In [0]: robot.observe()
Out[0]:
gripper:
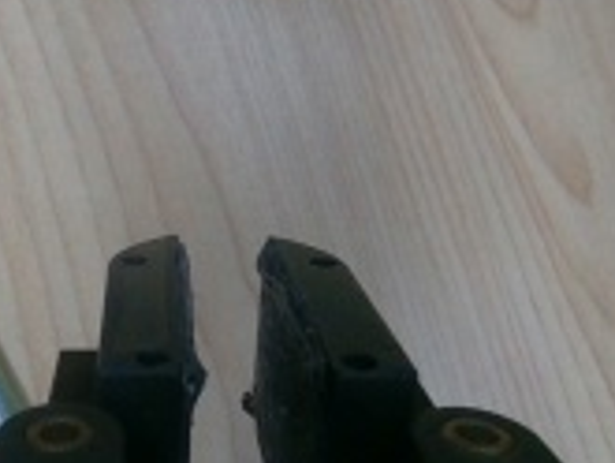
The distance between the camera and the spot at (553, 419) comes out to 22.5 cm.
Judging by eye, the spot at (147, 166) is 19.1 cm from the camera.
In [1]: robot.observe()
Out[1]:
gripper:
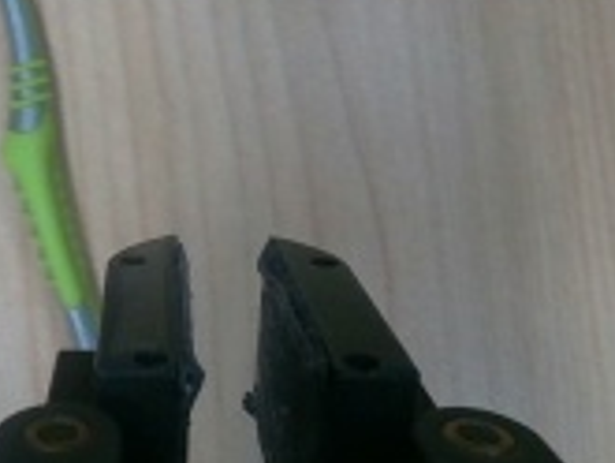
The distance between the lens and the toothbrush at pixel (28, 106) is 15.6 cm.
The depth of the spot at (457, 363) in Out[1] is 19.4 cm.
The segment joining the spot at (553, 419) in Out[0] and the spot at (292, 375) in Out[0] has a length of 15.6 cm.
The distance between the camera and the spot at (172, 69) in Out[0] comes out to 19.5 cm.
